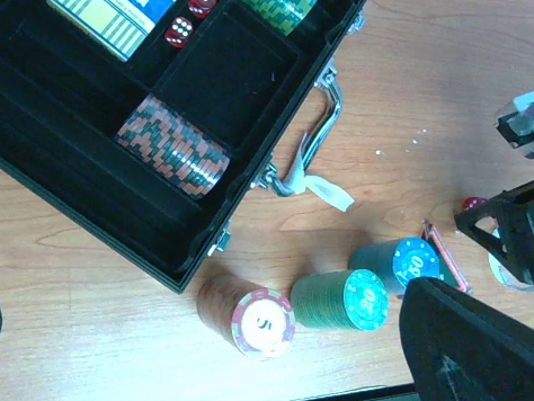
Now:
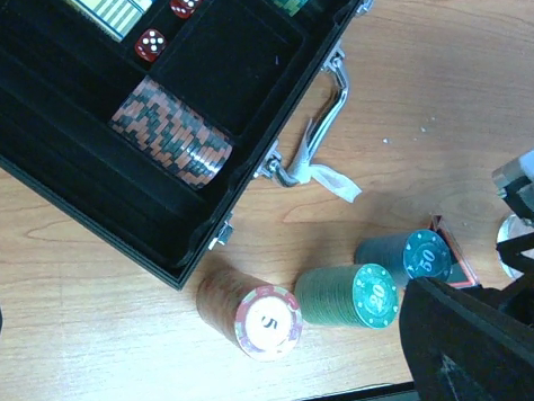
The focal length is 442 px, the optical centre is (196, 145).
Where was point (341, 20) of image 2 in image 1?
[333, 39]
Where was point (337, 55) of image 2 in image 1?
[330, 72]
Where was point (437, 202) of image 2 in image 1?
[429, 211]
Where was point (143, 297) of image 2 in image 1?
[147, 301]
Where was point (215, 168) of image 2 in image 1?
[214, 179]
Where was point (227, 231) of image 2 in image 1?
[225, 238]
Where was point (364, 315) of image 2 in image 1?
[355, 318]
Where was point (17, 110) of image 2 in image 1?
[30, 126]
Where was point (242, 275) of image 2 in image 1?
[240, 280]
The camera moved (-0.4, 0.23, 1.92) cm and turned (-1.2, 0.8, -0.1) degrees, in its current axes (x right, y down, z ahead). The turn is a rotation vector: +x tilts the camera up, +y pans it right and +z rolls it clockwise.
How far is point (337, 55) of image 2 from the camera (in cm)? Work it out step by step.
Match in image 1: (330, 72)
Lens distortion: small
Without the rotation = (330, 72) rotated by (1.2, -0.8, 0.1) degrees = (324, 63)
Parallax in x = 324 - 337 = -13 px
Pixels from centre = 324 - 196 = 128 px
Depth = (focal length * move right - pixels from centre * move ahead) / parallax = (442 * (-0.4) - 128 * 1.92) / (-13) = (-176.8 - 245.76) / (-13) = -422.56 / (-13) = 32.5 cm
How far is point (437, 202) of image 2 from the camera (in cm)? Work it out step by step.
Match in image 1: (429, 211)
Lens distortion: small
Without the rotation = (429, 211) rotated by (1.2, -0.8, 0.1) degrees = (420, 202)
Parallax in x = 420 - 437 = -17 px
Pixels from centre = 420 - 196 = 224 px
Depth = (focal length * move right - pixels from centre * move ahead) / parallax = (442 * (-0.4) - 224 * 1.92) / (-17) = (-176.8 - 430.08) / (-17) = -606.88 / (-17) = 35.7 cm
